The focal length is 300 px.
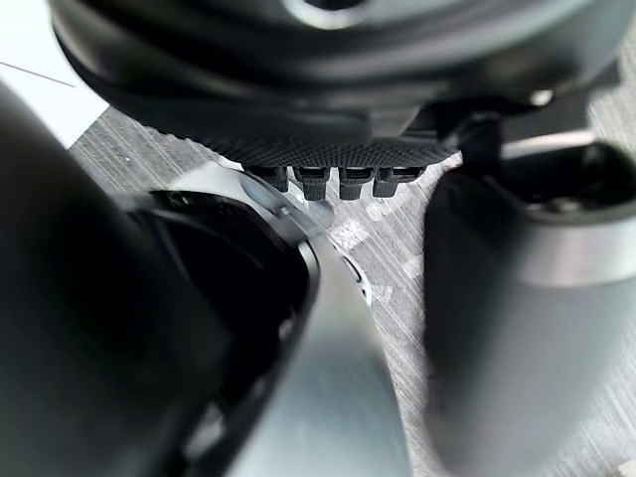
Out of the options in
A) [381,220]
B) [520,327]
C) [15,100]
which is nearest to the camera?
[520,327]

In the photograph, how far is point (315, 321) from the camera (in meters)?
0.058

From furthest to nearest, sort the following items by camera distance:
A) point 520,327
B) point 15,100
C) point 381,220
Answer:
point 381,220 → point 15,100 → point 520,327

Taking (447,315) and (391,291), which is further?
(391,291)

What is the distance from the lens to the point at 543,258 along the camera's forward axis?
0.120ft

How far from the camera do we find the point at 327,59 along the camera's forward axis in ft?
0.117

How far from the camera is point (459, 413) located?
49 millimetres

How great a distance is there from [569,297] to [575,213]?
0.036 feet

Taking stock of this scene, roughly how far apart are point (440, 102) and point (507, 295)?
28 millimetres

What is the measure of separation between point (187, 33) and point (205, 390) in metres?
0.047

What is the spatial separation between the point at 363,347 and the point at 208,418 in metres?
0.034

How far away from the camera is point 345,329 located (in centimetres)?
6.4

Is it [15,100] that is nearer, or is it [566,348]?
[566,348]

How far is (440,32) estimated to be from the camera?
33 millimetres

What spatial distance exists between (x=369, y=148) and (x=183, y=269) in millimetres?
46

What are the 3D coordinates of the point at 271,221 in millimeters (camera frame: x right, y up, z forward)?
(-17, 10, 85)

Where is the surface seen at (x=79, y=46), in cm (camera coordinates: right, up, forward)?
(-3.4, 2.8, 3.9)

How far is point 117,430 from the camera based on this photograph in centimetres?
4.9

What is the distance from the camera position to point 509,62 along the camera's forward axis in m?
0.036

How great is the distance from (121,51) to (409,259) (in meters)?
0.623

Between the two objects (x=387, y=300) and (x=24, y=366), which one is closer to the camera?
(x=24, y=366)

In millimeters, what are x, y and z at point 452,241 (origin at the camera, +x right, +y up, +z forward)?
(18, 2, 44)

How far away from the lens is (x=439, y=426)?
0.053 m
